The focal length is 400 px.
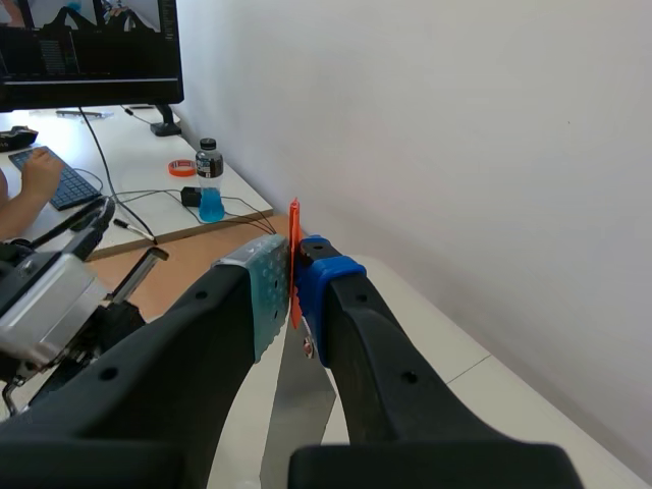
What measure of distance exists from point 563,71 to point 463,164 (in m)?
0.20

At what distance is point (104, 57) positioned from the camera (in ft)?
3.91

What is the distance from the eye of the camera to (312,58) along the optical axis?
2.968 ft

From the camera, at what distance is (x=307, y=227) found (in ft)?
3.65

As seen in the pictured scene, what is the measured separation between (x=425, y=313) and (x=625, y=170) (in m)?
0.31

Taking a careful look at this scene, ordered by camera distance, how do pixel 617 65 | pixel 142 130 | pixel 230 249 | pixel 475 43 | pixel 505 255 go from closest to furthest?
pixel 617 65
pixel 475 43
pixel 505 255
pixel 230 249
pixel 142 130

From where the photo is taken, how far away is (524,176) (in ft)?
1.91

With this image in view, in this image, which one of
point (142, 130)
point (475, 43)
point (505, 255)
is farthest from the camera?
point (142, 130)

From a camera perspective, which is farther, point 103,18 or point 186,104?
point 186,104

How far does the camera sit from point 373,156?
82.9 cm

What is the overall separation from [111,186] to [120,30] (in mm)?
470

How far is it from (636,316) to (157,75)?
1.40m

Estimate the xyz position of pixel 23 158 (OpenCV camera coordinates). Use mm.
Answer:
(-971, -265, 1239)

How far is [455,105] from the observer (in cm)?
64.4

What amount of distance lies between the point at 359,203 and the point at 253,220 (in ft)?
1.24

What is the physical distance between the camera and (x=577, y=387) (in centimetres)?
59.7

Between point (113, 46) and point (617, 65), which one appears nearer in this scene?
point (617, 65)

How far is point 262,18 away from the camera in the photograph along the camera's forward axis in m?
1.02

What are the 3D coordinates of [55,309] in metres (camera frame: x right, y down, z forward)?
(-0.126, 0.030, 0.180)

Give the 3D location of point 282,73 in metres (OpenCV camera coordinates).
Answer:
(-0.125, -0.430, 1.012)

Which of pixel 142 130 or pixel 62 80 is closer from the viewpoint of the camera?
pixel 62 80

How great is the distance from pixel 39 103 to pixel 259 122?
659 millimetres

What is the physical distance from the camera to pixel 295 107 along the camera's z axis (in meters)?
1.00
